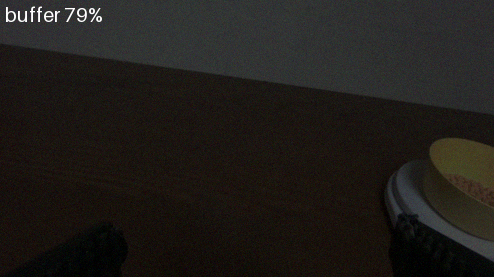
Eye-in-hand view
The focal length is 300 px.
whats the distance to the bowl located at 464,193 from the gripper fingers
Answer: Approximately 9.6 inches
